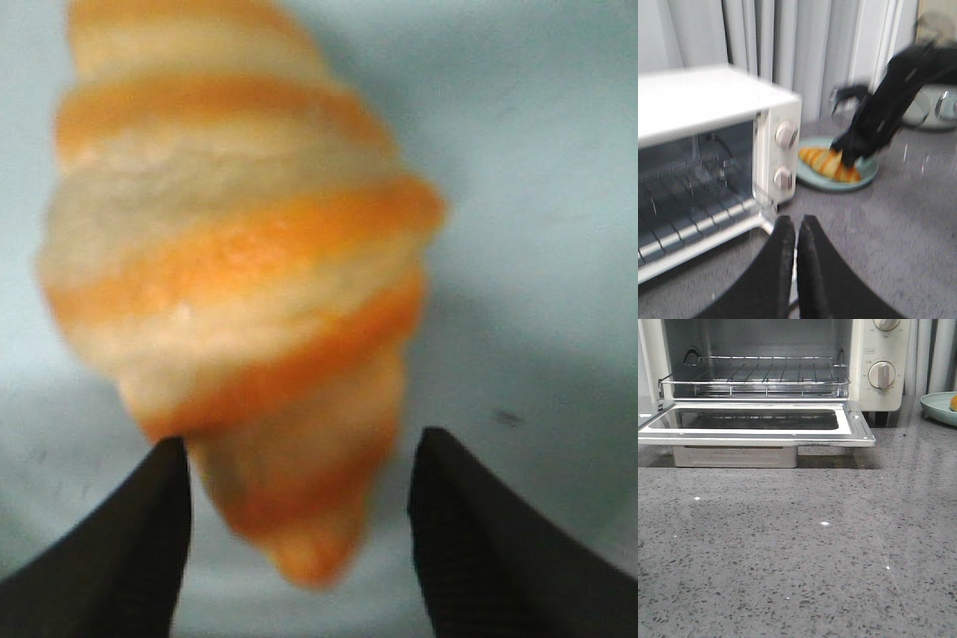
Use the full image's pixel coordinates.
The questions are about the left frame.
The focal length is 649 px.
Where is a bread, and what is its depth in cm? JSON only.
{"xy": [228, 286], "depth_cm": 11.7}
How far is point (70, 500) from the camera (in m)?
0.149
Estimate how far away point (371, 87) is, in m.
0.168
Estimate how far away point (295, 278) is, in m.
0.118
